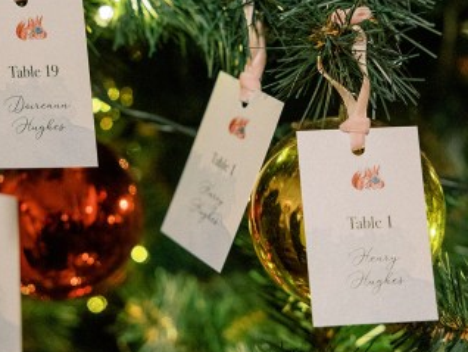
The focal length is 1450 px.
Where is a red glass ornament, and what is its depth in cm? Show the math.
Pixel: (74, 226)
Edge pixels: (44, 298), (106, 148)
Apparent size = √((106 - 44)² + (298 - 148)²) = 162 px
Physical size ≈ 7.8 cm
Distance = focal length · physical size / apparent size = 1450 · 7.8 / 162 = 69.8 cm
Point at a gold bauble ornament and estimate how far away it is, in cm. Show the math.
Pixel: (289, 214)
Edge pixels: (249, 223), (443, 196)
Apparent size = √((443 - 249)² + (223 - 196)²) = 196 px
Physical size ≈ 8.3 cm
Distance = focal length · physical size / apparent size = 1450 · 8.3 / 196 = 61.4 cm
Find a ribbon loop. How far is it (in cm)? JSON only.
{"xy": [252, 25], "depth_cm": 64.6}
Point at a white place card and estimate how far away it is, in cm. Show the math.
Pixel: (221, 171)
Edge pixels: (193, 254), (237, 80)
Apparent size = √((237 - 193)² + (254 - 80)²) = 179 px
Physical size ≈ 8.1 cm
Distance = focal length · physical size / apparent size = 1450 · 8.1 / 179 = 65.6 cm
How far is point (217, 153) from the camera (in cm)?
65.8
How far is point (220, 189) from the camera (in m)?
0.65
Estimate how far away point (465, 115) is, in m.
0.84
